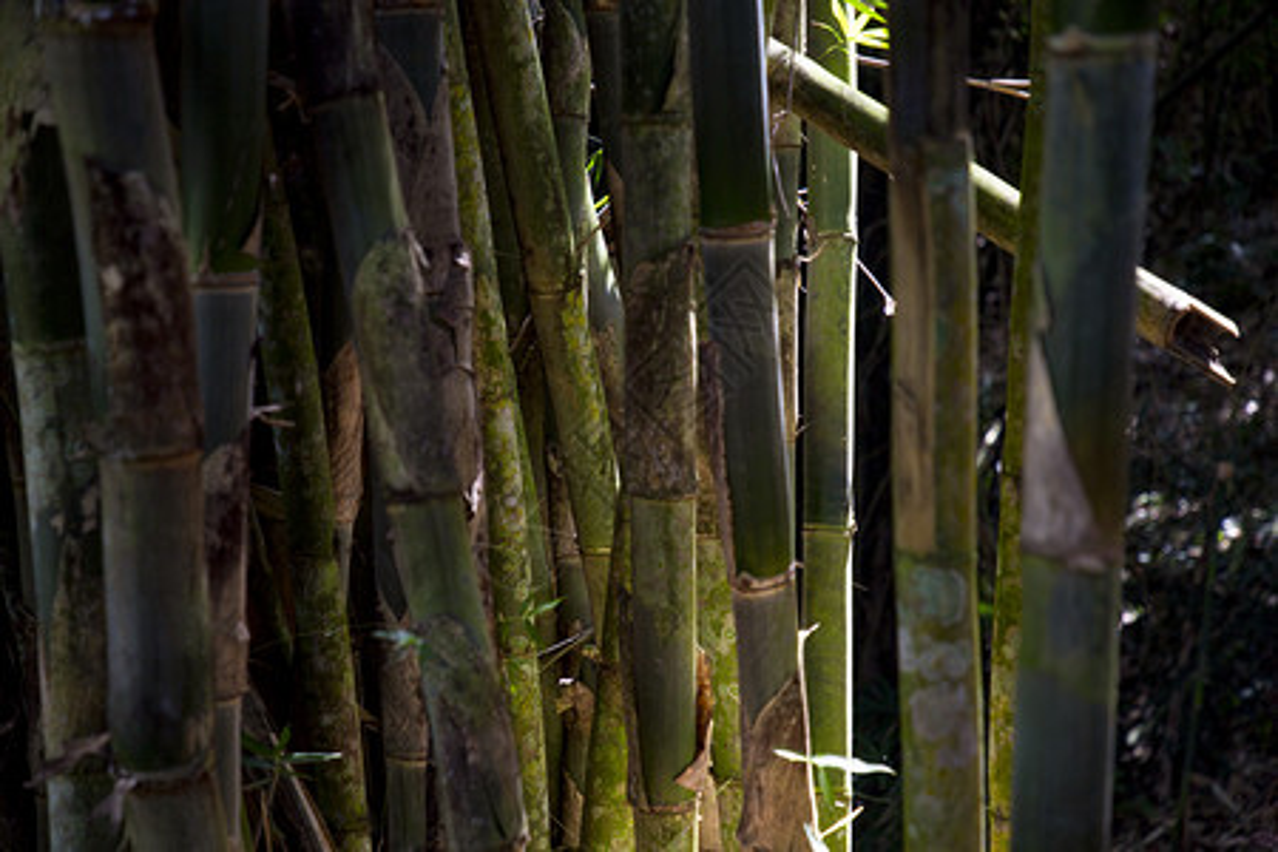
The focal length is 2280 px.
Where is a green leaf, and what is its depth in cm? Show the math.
Position in the image: (836, 762)
Edges: (776, 754), (896, 773)
Apparent size = √((896 - 776)² + (773 - 754)²) = 121 px
Real size ≈ 13.0 cm
Distance = focal length · real size / apparent size = 2280 · 13.0 / 121 = 245.0 cm
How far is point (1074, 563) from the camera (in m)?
1.988
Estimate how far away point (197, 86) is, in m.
2.149
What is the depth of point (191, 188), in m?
2.171
